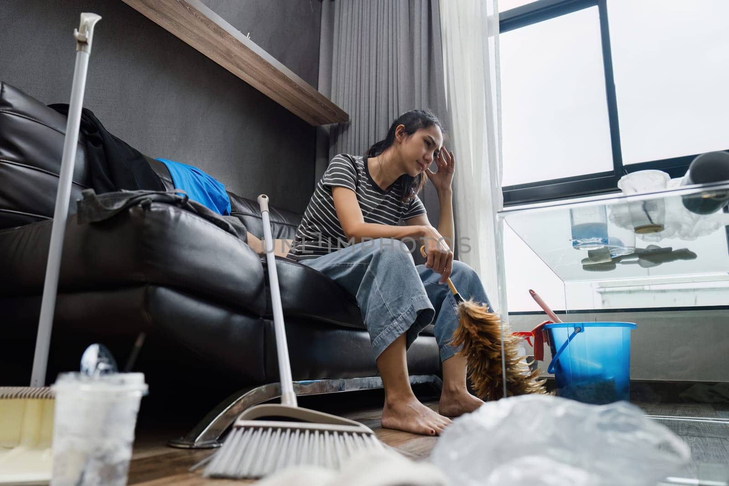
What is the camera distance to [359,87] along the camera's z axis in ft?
9.93

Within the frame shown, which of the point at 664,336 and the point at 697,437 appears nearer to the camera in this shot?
the point at 697,437

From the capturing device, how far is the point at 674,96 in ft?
8.04

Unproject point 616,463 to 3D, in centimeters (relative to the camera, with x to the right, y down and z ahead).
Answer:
(21, 19, 42)

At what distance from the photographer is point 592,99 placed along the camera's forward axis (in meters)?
2.61

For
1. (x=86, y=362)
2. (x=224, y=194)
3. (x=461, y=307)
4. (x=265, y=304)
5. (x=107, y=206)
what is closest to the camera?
(x=86, y=362)

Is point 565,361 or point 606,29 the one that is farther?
point 606,29

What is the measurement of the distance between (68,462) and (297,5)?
308 centimetres

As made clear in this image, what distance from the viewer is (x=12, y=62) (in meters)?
1.62

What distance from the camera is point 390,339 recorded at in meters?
1.12

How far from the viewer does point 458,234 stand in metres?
2.50

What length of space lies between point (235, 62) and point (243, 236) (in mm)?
1112

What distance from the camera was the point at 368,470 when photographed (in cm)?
39

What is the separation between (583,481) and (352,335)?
3.14 ft

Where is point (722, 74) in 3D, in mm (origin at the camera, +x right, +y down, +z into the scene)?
(1678, -793, 2354)

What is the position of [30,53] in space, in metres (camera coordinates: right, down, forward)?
(-1.12, -0.63, 1.68)

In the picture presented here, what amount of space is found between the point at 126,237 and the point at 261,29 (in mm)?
2204

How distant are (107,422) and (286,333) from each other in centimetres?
66

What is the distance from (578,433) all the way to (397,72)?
2734 millimetres

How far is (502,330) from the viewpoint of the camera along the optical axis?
0.94 metres

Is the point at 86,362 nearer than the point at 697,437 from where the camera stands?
Yes

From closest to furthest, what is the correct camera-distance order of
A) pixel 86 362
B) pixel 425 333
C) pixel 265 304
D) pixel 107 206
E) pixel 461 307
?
pixel 86 362 < pixel 107 206 < pixel 265 304 < pixel 461 307 < pixel 425 333

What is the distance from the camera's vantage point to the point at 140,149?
6.71 ft
